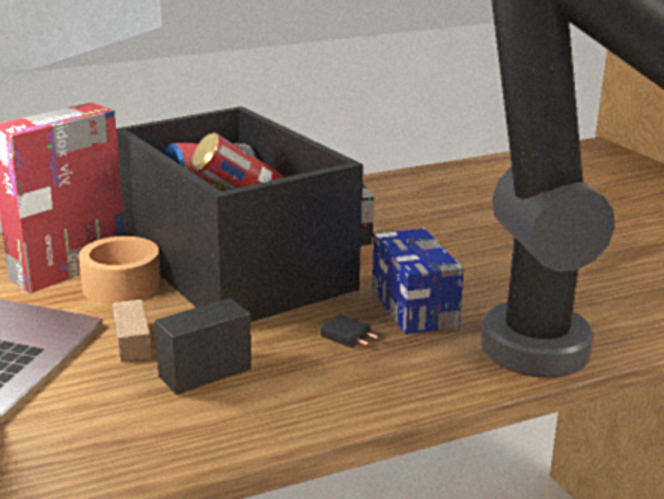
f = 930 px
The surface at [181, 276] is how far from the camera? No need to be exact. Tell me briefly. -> Somewhere near 117 cm.
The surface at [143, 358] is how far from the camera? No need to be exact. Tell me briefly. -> Somewhere near 104 cm.
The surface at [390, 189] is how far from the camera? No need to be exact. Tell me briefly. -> Somewhere near 153 cm.
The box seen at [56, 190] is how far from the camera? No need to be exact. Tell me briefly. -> Somewhere near 116 cm.
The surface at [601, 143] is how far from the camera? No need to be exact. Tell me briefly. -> Somewhere near 175 cm.
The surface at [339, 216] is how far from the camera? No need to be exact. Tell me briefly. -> Somewhere near 114 cm.
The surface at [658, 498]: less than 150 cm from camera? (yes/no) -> No
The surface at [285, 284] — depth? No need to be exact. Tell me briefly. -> Roughly 113 cm.
